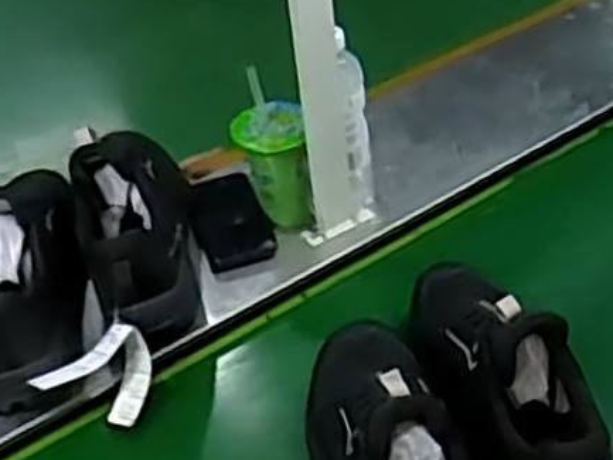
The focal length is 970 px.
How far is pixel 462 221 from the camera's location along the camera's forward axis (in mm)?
1181

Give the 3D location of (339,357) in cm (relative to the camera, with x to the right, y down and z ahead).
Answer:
(3.2, 12.1, 92.8)

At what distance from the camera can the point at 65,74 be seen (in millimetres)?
2859

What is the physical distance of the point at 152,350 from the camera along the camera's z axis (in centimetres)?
102.7

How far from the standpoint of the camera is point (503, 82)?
4.374ft

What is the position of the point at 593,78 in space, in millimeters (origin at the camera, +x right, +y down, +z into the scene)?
(399, -211, 1314)

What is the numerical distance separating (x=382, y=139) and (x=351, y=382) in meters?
0.465

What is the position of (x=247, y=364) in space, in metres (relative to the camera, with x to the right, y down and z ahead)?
(-0.061, 0.143, 1.049)

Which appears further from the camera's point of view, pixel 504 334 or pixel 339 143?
pixel 339 143

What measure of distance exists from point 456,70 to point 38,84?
70.12 inches

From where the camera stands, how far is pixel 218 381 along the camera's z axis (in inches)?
40.94

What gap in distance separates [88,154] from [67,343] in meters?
0.195

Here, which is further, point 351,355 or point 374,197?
point 374,197

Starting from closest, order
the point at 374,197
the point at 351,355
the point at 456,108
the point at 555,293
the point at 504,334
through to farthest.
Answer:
the point at 504,334 → the point at 351,355 → the point at 555,293 → the point at 374,197 → the point at 456,108

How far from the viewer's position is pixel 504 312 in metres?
0.820

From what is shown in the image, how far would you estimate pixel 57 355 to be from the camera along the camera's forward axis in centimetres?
101.1

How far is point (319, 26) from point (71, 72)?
199.8 centimetres

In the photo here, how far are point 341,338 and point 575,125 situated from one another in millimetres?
517

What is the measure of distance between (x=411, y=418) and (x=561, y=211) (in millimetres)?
465

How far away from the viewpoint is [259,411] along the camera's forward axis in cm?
99.3

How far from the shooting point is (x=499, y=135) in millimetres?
1267

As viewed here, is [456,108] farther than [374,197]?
Yes

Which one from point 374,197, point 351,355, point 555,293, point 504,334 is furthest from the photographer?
point 374,197
